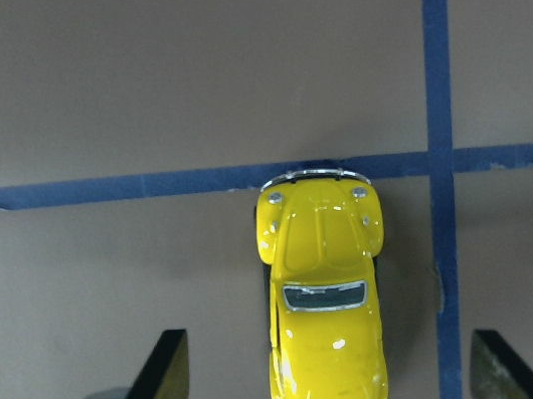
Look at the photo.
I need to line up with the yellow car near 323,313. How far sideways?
1 mm to the left
